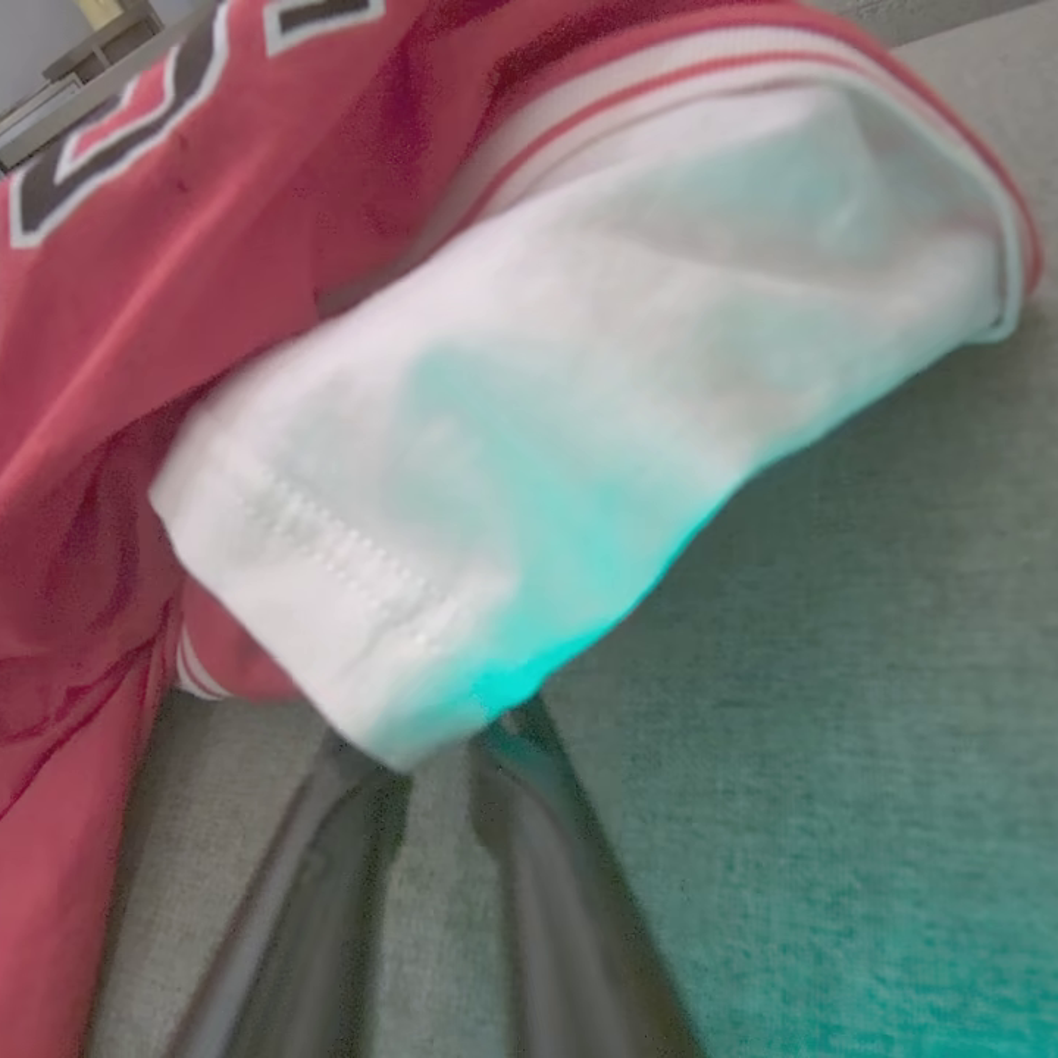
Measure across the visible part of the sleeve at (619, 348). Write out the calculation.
Actual span ~ 10.5 cm
Endpoints: (254, 638), (906, 121)
Span in pixels = sqrt((906 - 254)**2 + (638 - 121)**2) = 832 px
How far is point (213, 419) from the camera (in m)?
0.10
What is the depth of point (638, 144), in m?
0.09
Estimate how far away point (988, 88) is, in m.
0.17
